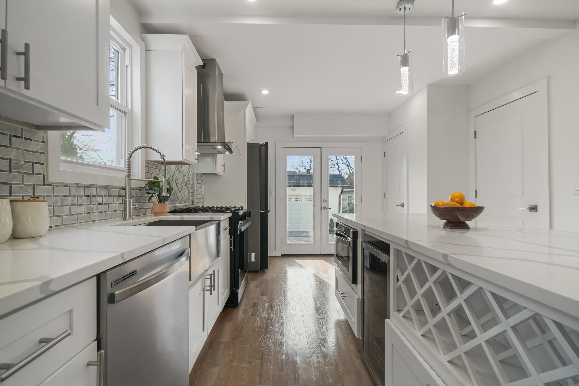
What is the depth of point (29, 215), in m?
1.003
